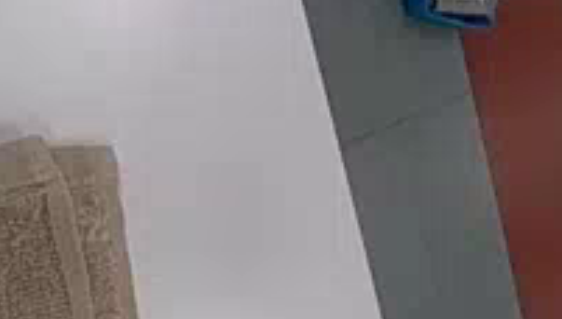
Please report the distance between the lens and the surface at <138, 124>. 250 millimetres.
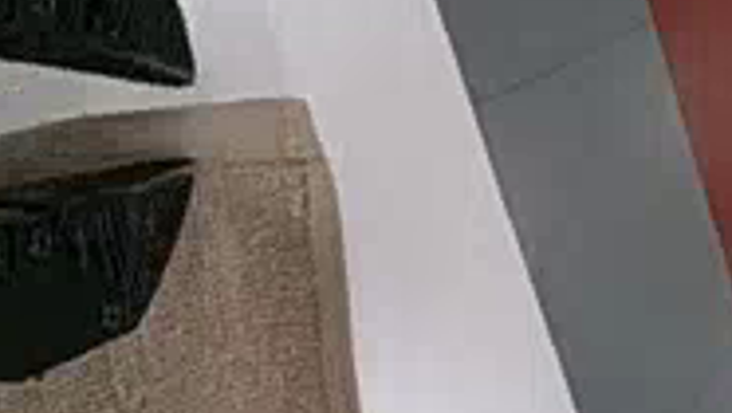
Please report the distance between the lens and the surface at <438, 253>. 327 millimetres.
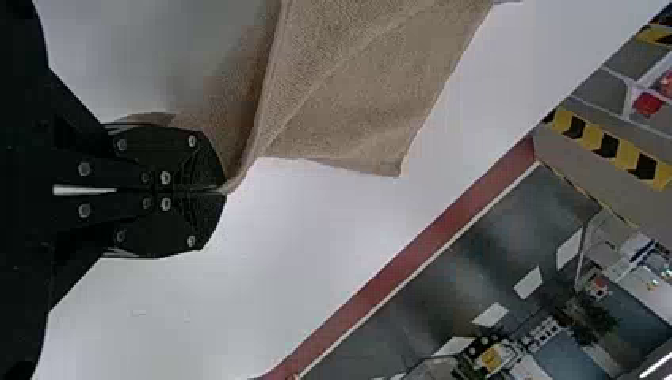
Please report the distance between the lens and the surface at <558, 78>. 475 millimetres.
